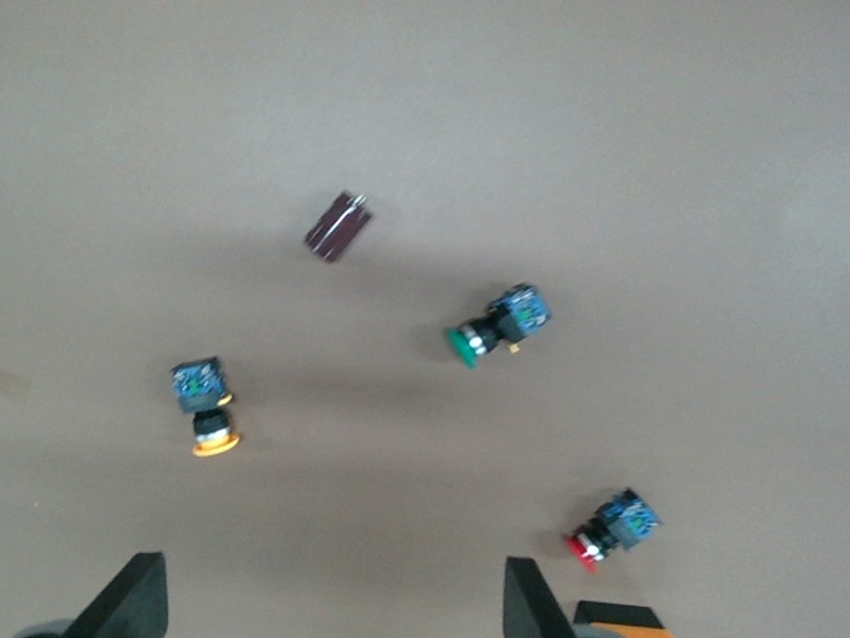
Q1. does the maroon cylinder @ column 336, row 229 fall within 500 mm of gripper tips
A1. Yes

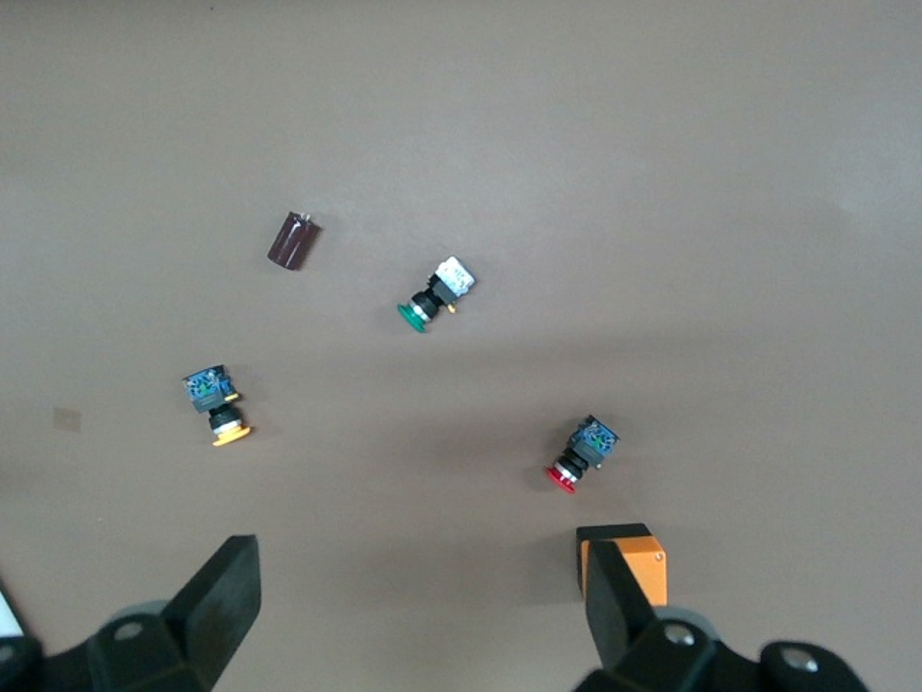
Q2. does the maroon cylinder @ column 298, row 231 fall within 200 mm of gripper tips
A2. No

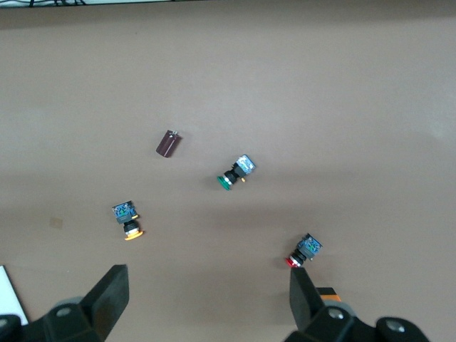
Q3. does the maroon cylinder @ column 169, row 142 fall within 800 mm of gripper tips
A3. Yes

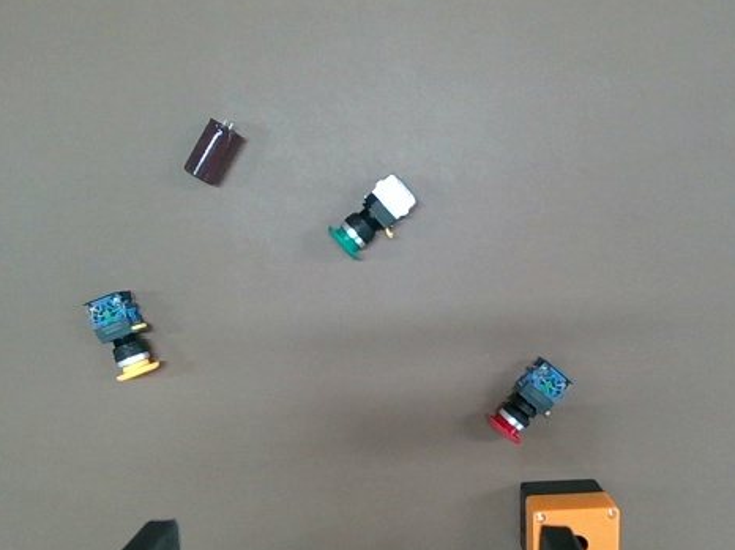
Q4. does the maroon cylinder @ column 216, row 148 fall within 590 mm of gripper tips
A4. Yes

